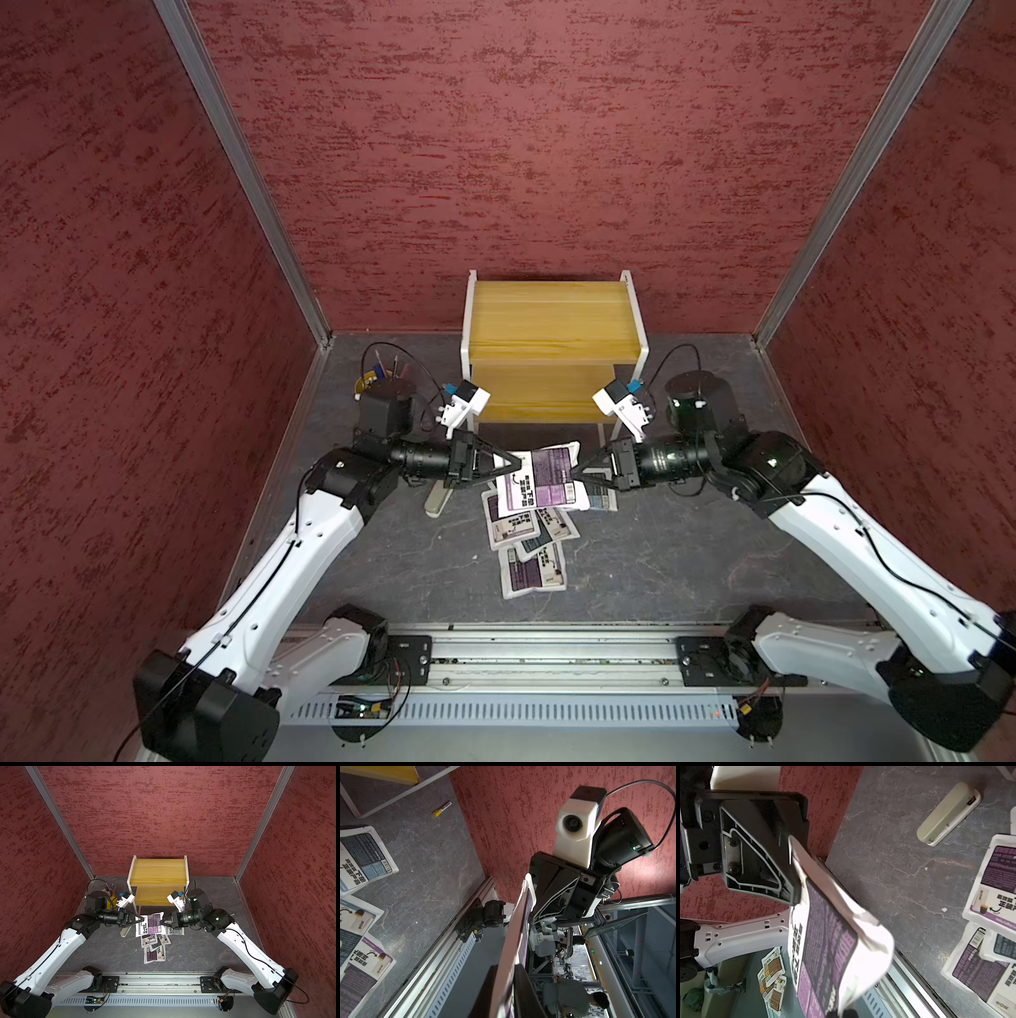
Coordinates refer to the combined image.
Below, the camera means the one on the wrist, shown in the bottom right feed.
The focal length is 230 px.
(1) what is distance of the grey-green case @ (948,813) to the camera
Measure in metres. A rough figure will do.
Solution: 0.37 m
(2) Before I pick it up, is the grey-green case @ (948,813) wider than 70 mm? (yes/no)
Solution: no
